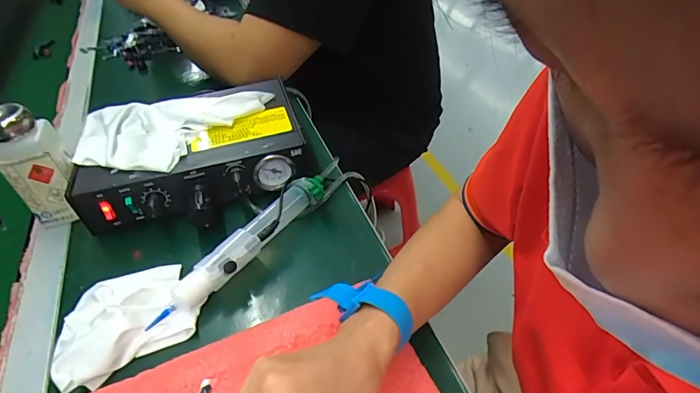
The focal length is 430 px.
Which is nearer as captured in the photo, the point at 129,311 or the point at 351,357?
the point at 351,357

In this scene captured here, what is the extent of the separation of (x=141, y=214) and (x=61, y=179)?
8.2 centimetres

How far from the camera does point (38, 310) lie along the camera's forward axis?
38.7 centimetres

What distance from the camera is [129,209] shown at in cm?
42.7

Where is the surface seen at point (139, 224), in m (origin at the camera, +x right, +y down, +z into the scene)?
(-0.216, 0.029, 0.441)

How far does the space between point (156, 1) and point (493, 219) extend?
0.61 metres

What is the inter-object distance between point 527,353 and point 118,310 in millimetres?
312

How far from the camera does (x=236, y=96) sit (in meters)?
0.48

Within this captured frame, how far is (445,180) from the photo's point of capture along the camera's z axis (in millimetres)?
1310

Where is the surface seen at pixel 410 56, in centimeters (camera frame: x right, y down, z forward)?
(11.0, -25.7, 78.8)

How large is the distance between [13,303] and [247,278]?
0.686ft

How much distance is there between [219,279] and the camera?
36.6 cm

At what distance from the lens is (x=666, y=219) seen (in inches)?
2.94

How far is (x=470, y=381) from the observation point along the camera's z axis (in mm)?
476

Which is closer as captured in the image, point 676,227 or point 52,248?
point 676,227

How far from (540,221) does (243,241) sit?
24.4 cm

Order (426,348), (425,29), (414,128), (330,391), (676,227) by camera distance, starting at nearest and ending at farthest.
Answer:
(676,227) < (330,391) < (426,348) < (425,29) < (414,128)

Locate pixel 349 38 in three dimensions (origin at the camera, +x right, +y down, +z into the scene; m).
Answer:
(-0.001, -0.242, 0.657)

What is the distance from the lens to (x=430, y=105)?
0.92 meters

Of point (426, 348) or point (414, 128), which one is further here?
point (414, 128)

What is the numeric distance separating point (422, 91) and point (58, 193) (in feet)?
2.16

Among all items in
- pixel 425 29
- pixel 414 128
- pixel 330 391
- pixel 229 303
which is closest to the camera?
pixel 330 391

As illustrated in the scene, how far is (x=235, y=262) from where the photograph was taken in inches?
14.82
